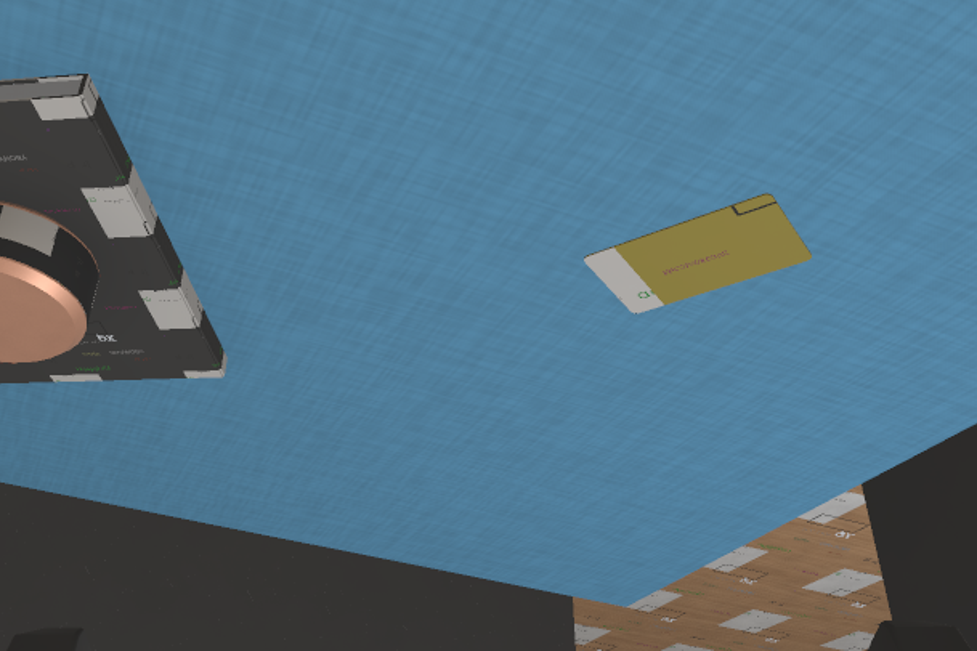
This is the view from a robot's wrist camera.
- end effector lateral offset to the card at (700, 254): 13.3 centimetres right
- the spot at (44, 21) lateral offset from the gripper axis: 13.2 centimetres left
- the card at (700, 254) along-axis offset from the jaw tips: 30.5 centimetres
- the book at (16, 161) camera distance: 43.9 centimetres
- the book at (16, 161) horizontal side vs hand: left
